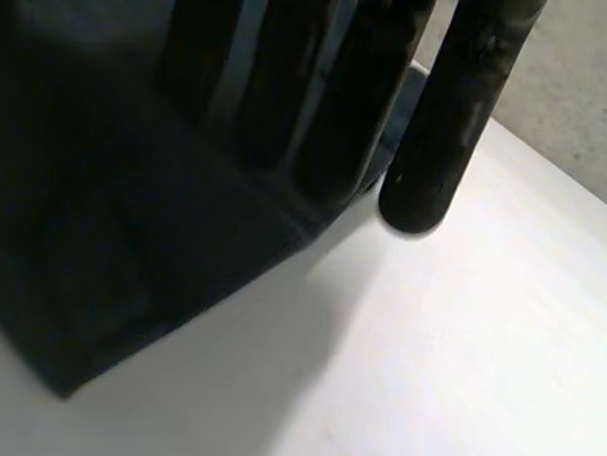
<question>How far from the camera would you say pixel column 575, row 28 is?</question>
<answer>About 55.5 centimeters</answer>
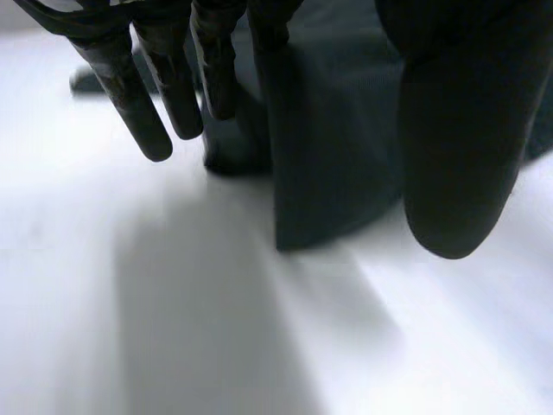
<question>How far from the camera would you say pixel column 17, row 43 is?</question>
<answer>About 55.5 centimeters</answer>
